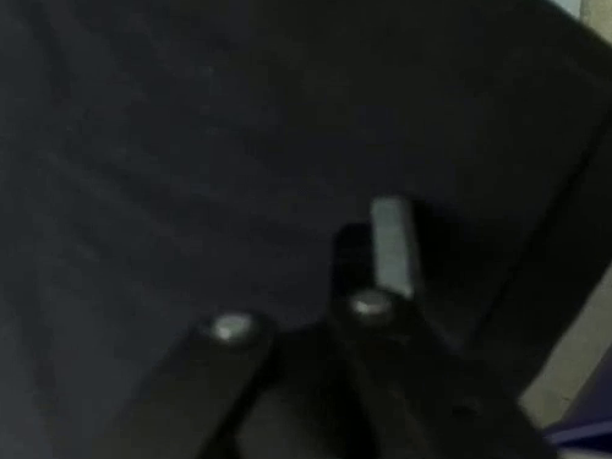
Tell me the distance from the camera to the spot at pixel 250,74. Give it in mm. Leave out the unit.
181
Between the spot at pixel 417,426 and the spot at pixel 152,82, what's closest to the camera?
spot at pixel 417,426
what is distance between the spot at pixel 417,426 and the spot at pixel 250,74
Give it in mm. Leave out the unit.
101
